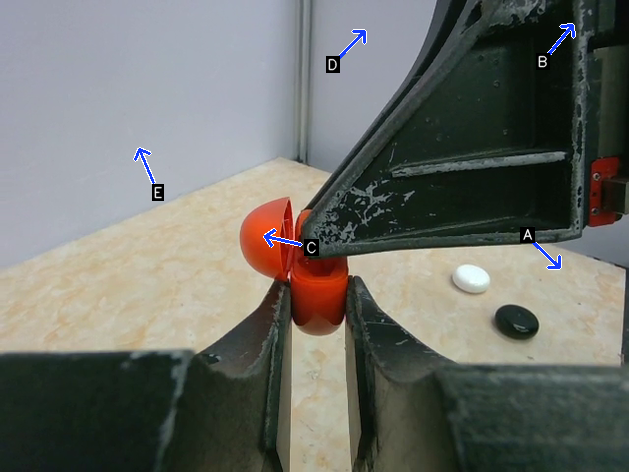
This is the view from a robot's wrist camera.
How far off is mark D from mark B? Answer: 0.750 m
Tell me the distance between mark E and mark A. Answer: 0.689 m
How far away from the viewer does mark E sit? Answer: 0.625 m
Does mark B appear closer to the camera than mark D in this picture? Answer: yes
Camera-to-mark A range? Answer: 0.578 m
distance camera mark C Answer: 0.125 m
